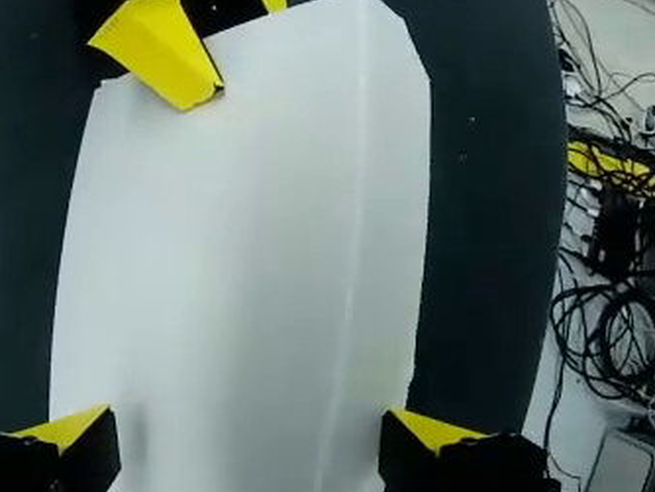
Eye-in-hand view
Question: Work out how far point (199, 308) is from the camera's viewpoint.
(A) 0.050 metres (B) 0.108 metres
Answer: (B)

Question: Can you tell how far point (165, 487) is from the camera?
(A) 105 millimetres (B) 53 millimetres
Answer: (A)

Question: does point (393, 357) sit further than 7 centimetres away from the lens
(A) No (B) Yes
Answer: (B)

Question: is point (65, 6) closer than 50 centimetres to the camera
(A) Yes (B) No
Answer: (A)

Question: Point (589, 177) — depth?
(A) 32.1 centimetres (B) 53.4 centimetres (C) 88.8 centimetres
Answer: (C)

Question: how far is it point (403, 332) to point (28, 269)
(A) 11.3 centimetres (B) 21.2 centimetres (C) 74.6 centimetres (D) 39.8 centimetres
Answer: (B)

